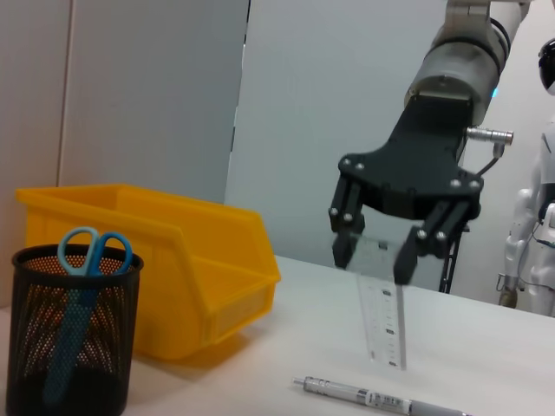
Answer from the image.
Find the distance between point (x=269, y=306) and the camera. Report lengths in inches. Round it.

The depth is 21 in.

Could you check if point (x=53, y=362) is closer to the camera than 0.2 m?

no

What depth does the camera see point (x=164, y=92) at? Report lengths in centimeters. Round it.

Close to 71 cm.

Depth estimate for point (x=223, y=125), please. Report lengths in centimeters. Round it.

It's roughly 89 cm from the lens.

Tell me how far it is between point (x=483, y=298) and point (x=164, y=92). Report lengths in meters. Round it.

My estimate is 2.20 m.

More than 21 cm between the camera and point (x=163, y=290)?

yes

